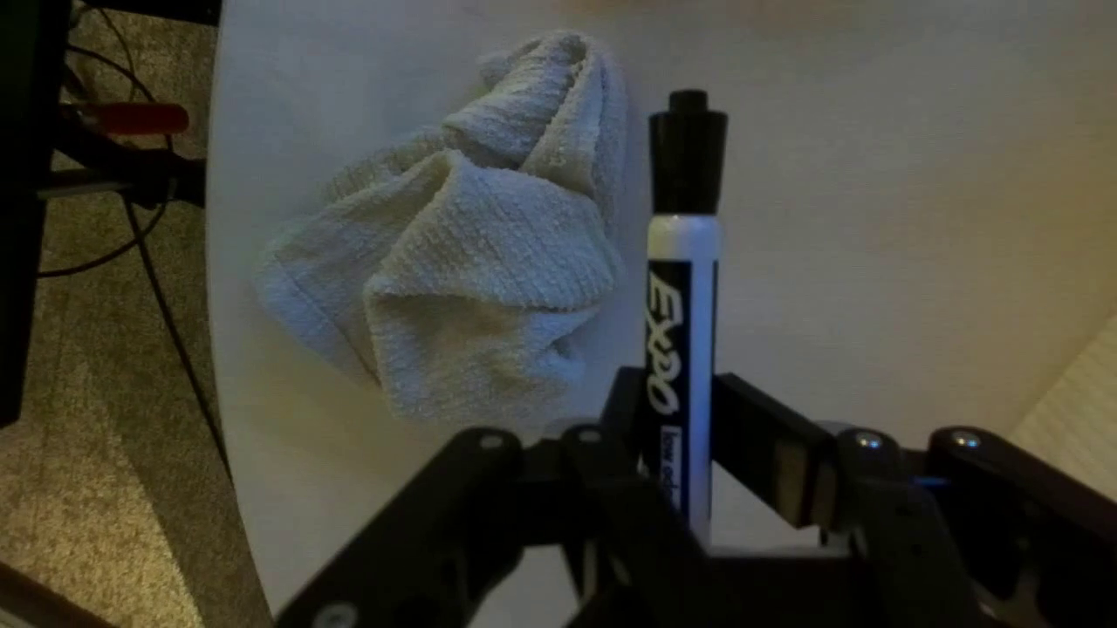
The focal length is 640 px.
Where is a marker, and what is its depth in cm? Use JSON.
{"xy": [688, 127], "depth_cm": 13.7}
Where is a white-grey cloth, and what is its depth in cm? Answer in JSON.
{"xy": [440, 277], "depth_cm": 24.9}
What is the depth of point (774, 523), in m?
0.13
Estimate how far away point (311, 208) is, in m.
0.32
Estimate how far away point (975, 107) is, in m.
0.25
